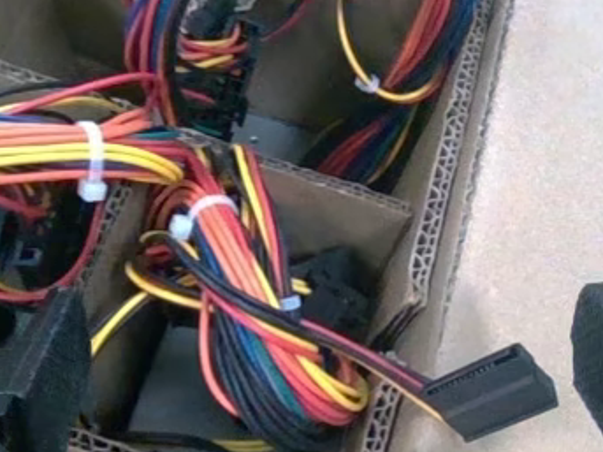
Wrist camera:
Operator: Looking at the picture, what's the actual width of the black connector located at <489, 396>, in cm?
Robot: 2.3 centimeters
